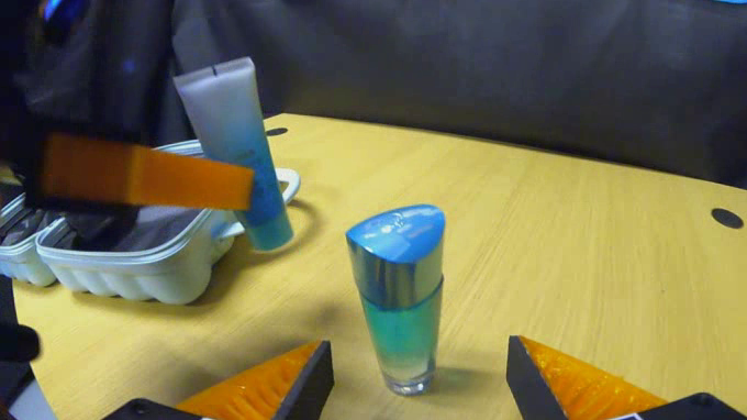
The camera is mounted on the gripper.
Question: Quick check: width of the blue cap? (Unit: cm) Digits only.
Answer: 3.9

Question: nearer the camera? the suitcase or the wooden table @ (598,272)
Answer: suitcase

